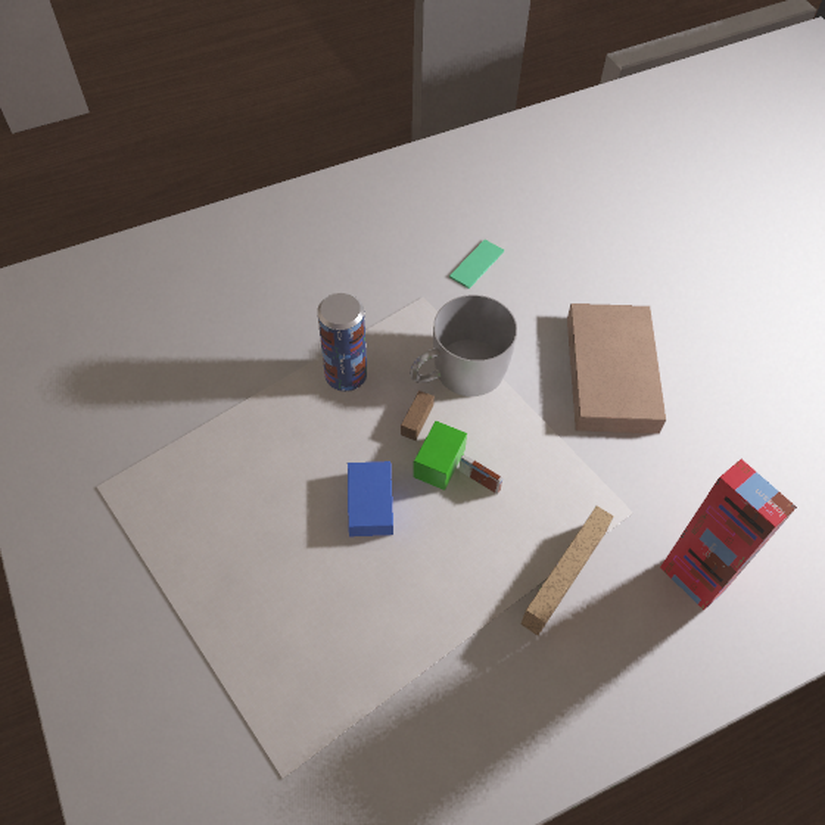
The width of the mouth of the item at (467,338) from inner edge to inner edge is 10 centimetres.
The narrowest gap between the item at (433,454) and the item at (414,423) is 2 centimetres.
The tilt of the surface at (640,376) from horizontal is 0 degrees.
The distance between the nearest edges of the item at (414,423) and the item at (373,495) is 5 centimetres.
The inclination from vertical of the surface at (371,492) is 90 degrees.
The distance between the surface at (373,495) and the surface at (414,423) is 11 centimetres.
